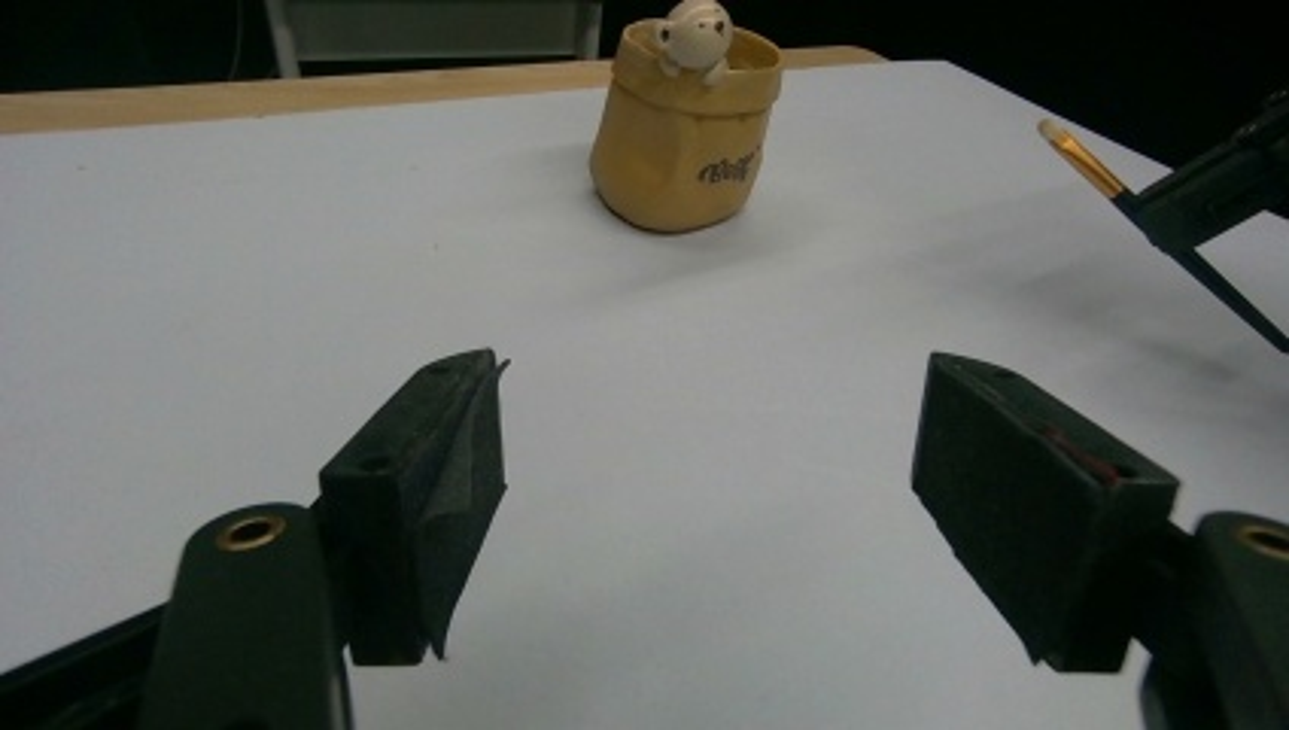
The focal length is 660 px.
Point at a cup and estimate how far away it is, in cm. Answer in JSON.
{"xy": [685, 144], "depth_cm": 29.0}
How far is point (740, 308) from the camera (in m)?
0.288
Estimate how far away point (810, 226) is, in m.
0.353
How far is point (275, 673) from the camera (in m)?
0.048
